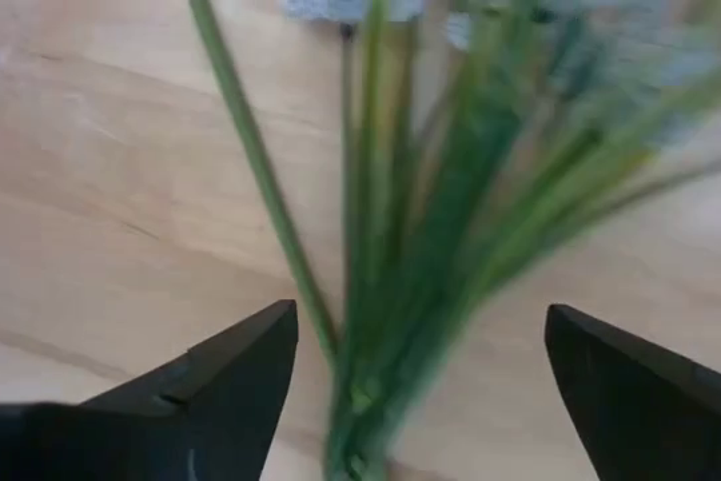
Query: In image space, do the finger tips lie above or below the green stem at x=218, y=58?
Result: below
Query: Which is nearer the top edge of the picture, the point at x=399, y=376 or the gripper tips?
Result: the gripper tips
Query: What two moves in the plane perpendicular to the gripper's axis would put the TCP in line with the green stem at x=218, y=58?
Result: 58 millimeters to the left / 62 millimeters up
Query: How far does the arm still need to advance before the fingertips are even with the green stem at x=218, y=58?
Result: 38 millimeters
